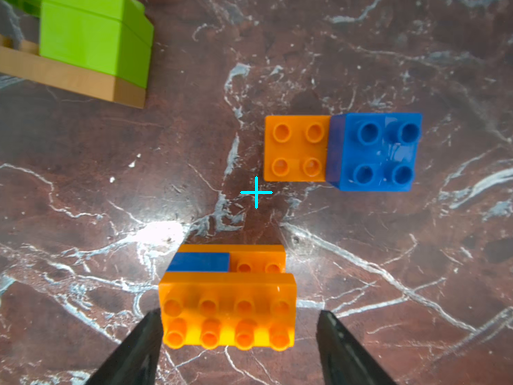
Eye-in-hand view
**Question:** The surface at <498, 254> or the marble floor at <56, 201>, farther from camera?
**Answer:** the surface at <498, 254>

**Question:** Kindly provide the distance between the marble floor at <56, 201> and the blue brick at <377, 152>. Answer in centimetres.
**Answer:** around 17.7 centimetres

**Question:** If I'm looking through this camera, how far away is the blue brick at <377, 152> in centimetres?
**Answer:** around 10.5 centimetres

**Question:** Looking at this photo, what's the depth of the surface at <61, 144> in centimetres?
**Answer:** around 12.4 centimetres

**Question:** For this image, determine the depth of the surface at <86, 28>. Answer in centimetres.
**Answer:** around 8.6 centimetres

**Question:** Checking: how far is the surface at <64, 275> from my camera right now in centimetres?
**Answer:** around 14.2 centimetres

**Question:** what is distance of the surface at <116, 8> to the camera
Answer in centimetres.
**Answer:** around 8.5 centimetres

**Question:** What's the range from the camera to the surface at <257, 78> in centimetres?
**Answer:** around 12.3 centimetres

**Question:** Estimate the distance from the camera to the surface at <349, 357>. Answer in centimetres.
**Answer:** around 7.2 centimetres

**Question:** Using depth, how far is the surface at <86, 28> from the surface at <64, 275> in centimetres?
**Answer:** around 13.8 centimetres

